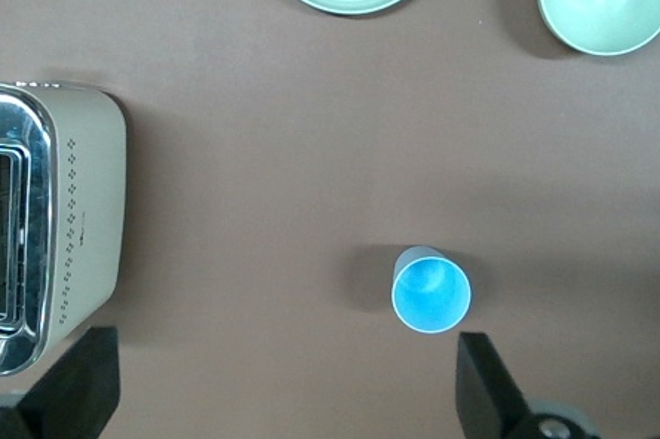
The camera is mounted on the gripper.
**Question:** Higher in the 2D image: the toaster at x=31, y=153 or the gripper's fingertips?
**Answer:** the toaster at x=31, y=153

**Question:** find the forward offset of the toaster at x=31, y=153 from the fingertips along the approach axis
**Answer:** 30.5 cm

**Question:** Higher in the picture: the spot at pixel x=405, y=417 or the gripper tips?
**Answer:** the gripper tips

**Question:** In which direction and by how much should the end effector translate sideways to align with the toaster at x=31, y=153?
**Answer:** 22.9 cm left

